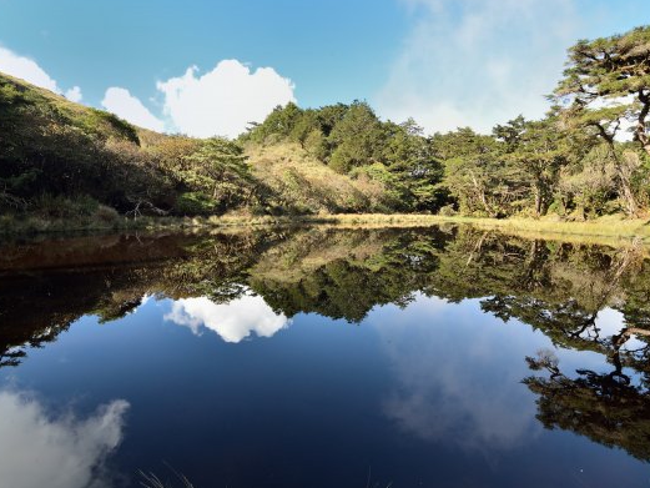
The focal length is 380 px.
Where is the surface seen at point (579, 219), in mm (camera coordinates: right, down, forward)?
(24427, -2412, 35819)

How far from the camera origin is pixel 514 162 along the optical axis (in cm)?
4270

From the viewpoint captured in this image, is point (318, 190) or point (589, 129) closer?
point (589, 129)

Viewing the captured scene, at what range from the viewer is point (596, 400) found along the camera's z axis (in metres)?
4.81

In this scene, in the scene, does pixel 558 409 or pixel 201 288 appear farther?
pixel 201 288

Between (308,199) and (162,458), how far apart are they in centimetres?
4212

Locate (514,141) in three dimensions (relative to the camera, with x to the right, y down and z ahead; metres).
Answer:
(24.96, -13.48, 49.40)

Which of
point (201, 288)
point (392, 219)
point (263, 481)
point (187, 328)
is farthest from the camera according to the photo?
point (392, 219)

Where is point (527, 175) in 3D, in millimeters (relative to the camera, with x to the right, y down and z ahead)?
(22862, -7776, 42407)

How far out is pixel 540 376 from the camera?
5633mm

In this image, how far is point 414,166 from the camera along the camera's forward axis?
59472mm

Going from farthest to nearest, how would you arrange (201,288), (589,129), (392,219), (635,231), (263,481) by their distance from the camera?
(392,219) > (635,231) > (589,129) > (201,288) > (263,481)

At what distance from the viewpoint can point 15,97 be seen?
25.7 m

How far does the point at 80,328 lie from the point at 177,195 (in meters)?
28.3

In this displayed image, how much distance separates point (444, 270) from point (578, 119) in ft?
35.4

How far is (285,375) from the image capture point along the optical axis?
553cm

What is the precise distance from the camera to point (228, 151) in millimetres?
35546

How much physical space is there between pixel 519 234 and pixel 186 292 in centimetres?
2891

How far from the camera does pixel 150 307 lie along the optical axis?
8936mm

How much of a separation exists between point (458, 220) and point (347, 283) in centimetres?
3999

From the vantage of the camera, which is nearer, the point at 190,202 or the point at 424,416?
the point at 424,416

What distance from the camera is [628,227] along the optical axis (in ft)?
91.7

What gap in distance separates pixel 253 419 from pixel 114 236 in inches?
825
